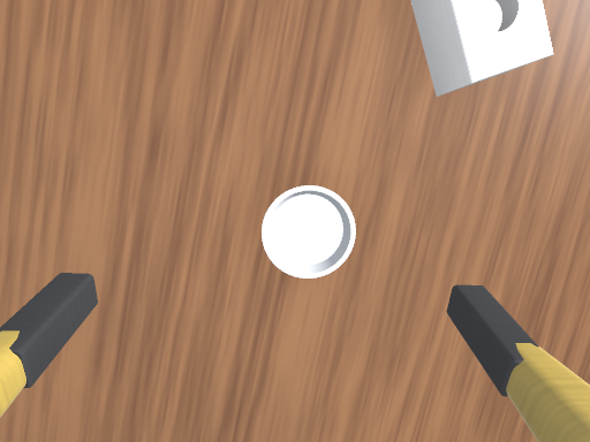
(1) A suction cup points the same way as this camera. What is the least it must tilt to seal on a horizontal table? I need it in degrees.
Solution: approx. 10 deg
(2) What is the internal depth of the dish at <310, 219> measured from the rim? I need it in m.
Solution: approx. 0.009 m
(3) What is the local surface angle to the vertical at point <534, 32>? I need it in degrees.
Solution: approx. 90 deg
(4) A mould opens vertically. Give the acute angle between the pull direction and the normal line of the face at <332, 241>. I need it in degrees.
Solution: approx. 1 deg
